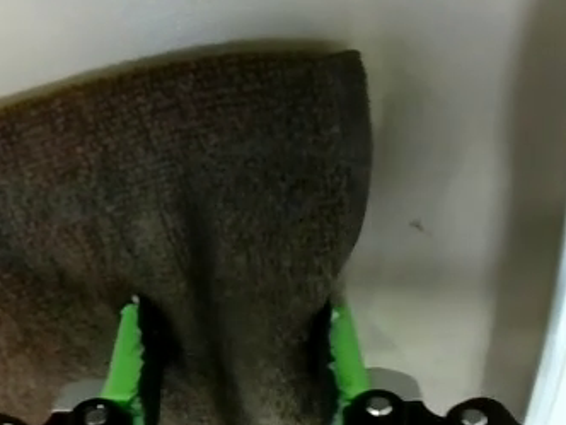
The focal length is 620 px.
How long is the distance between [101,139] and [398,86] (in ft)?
0.222

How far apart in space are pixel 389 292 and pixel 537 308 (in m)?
0.046

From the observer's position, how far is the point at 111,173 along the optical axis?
0.135 meters

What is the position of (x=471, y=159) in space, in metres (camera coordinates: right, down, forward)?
(0.046, -0.012, 0.146)

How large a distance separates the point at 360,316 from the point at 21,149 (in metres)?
0.096

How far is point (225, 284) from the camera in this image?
0.468ft

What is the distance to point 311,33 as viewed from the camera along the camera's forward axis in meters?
0.132

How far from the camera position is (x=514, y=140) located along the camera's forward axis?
14.4 centimetres

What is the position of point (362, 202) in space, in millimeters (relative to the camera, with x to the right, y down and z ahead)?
(18, -2, 143)

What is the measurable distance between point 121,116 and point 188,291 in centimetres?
4.3

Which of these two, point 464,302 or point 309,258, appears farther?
point 464,302

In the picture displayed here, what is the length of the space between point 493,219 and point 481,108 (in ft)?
0.098

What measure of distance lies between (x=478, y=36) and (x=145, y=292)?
0.318ft

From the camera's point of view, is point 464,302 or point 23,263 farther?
point 464,302

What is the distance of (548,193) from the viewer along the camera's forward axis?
0.151m

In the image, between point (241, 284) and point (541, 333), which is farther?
point (541, 333)

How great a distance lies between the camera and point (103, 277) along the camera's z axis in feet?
0.469

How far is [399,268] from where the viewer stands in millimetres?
159

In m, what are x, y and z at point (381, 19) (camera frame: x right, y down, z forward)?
(0.022, -0.042, 0.131)

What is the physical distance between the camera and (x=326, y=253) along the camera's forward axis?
142mm

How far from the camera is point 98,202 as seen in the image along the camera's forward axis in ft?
0.449
